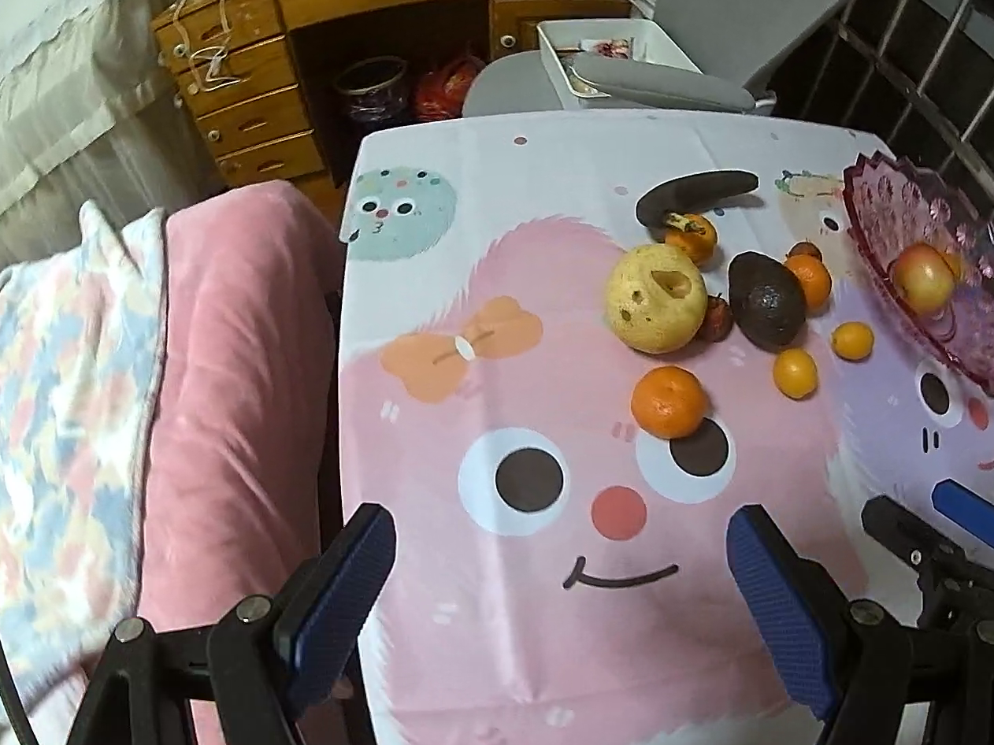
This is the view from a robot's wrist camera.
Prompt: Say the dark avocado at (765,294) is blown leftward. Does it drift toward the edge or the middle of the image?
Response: the middle

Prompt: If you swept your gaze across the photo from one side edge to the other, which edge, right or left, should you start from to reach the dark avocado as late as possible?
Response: left

